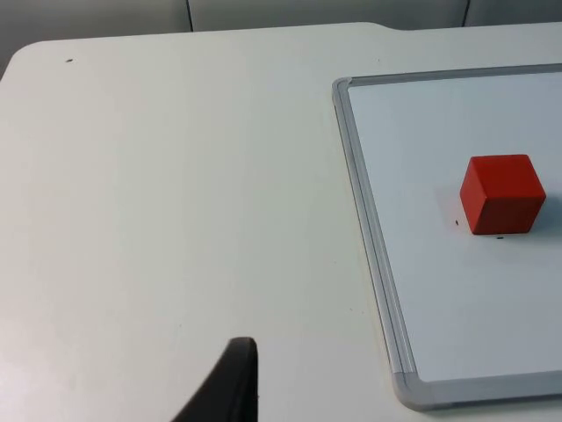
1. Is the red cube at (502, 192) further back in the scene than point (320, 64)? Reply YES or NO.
NO.
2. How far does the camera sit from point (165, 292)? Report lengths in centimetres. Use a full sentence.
From the viewpoint of this photo, point (165, 292) is 45.5 cm away.
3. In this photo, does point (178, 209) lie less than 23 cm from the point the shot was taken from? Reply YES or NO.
NO.
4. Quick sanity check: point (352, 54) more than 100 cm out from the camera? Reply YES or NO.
NO.
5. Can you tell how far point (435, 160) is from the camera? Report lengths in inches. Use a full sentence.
Relative to the camera, point (435, 160) sits at a depth of 21.4 in.
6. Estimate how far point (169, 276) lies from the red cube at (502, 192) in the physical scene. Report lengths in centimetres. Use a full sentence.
The distance from the red cube at (502, 192) to point (169, 276) is 28.6 cm.
